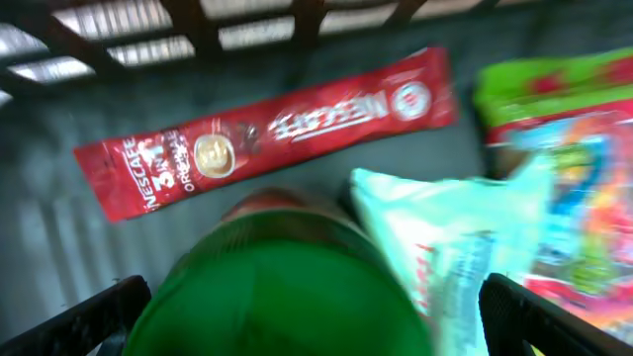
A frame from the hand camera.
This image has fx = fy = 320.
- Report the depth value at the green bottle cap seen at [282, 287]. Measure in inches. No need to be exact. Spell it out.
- two inches
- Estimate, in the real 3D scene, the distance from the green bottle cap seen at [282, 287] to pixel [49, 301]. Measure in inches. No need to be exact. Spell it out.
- six inches
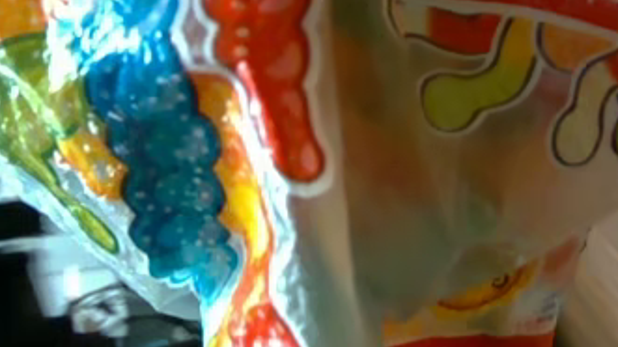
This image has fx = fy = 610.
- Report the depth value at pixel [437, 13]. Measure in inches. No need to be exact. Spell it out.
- three inches
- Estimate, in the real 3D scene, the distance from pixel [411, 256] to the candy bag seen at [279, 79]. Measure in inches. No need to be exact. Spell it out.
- one inch
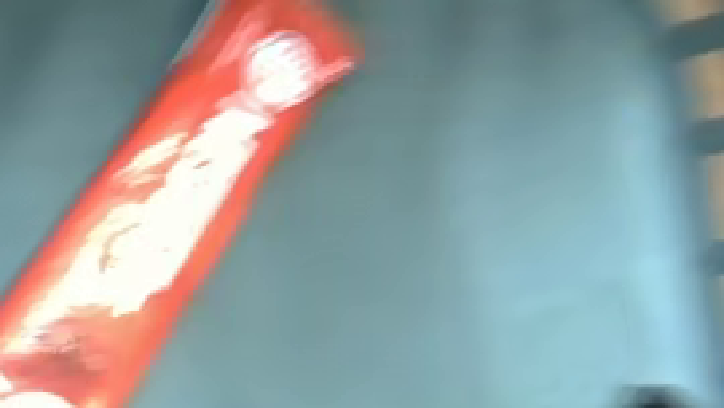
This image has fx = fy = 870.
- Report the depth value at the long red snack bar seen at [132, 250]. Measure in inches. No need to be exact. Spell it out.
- seven inches
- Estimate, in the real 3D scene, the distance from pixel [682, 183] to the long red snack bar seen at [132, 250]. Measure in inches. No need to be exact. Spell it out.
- seven inches
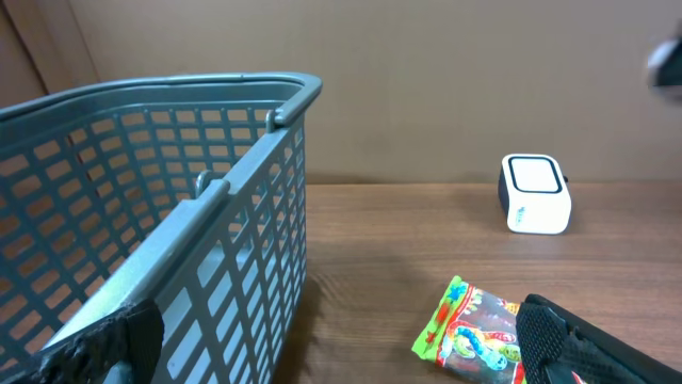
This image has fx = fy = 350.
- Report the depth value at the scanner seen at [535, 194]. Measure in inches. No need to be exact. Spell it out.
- twenty-one inches
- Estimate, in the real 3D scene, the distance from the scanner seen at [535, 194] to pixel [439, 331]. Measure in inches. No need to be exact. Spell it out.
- eleven inches
